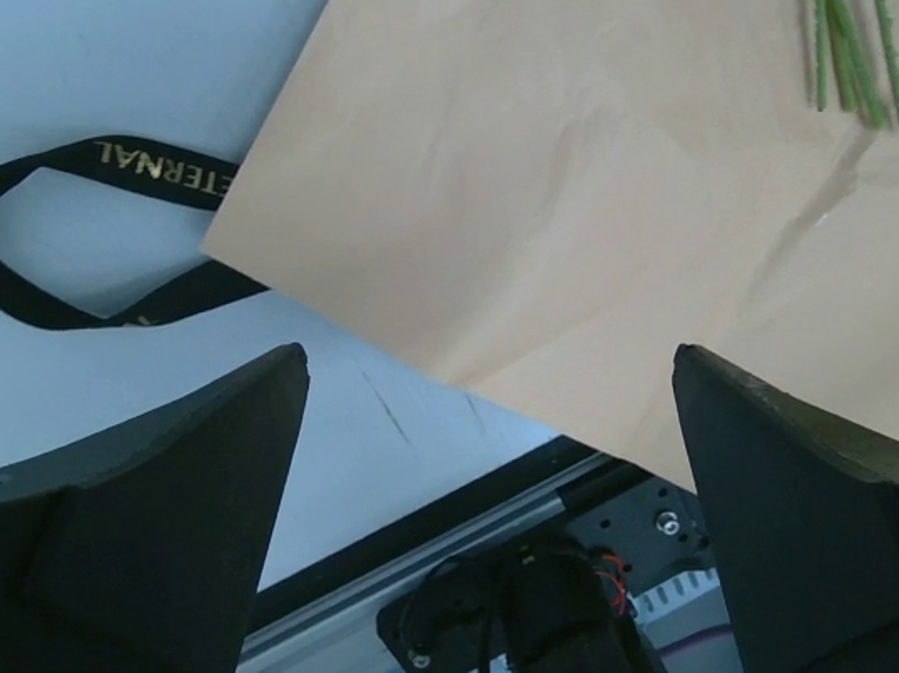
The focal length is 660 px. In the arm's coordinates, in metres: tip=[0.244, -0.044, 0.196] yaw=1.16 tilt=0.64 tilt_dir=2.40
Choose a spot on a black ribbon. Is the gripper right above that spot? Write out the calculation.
Black ribbon: pixel (147, 167)
Going straight down, the gripper lands at: (406, 217)
Error right in the picture: about -0.112 m
Error up in the picture: about 0.027 m
Picture right, in the arm's axes = (cos(yaw), sin(yaw)) = (cos(1.16), sin(1.16)) = (0.399, 0.917)
Picture up, in the arm's axes = (-sin(yaw), cos(yaw)) = (-0.917, 0.399)
Move = error right * picture right + error up * picture up = -0.112 * (0.399, 0.917) + 0.027 * (-0.917, 0.399) = (-0.069, -0.092) m
Target = tip + move = (0.244, -0.044) + (-0.069, -0.092) = (0.175, -0.136) m
Length of the move = sqrt((-0.069)^2 + (-0.092)^2) = 0.115 m
Lined up (within 0.02 m)? 0.115 >= 0.02, so no
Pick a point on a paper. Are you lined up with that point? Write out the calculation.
Paper: pixel (545, 162)
Going straight down, the gripper lands at: (406, 217)
Error right in the picture: about 0.069 m
Error up in the picture: about 0.025 m
Picture right, in the arm's axes = (cos(yaw), sin(yaw)) = (cos(1.16), sin(1.16)) = (0.399, 0.917)
Picture up, in the arm's axes = (-sin(yaw), cos(yaw)) = (-0.917, 0.399)
Move = error right * picture right + error up * picture up = 0.069 * (0.399, 0.917) + 0.025 * (-0.917, 0.399) = (0.005, 0.073) m
Target = tip + move = (0.244, -0.044) + (0.005, 0.073) = (0.249, 0.029) m
Length of the move = sqrt(0.005^2 + 0.073^2) = 0.073 m
Lined up (within 0.02 m)? 0.073 >= 0.02, so no
